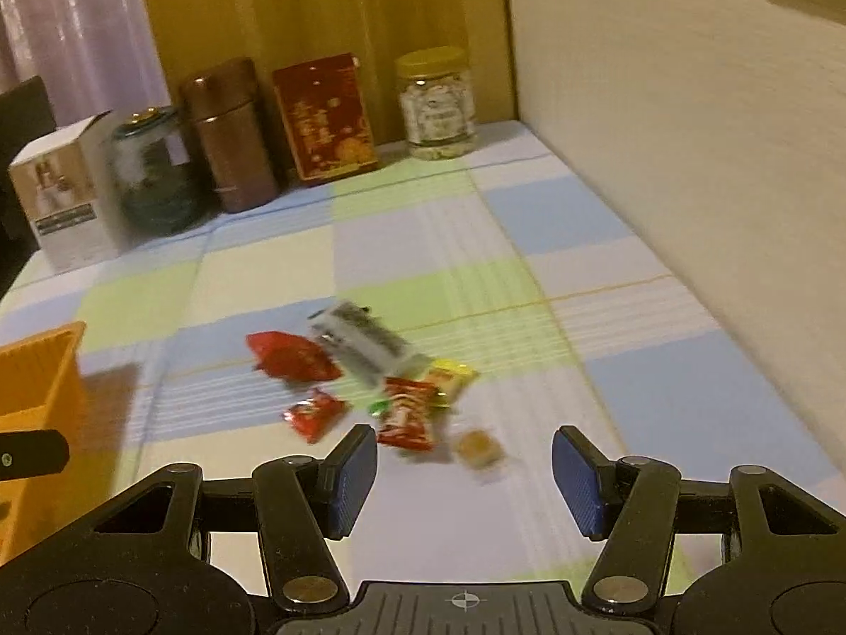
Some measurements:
Suppose the image is cut in two down the middle and only the left piece is saved. Is the part of the orange basket near x=27, y=383 in the saved piece?
yes

Measured horizontally, which side edge of the photo is a shorter distance from the white box near x=62, y=176: left or right?
left

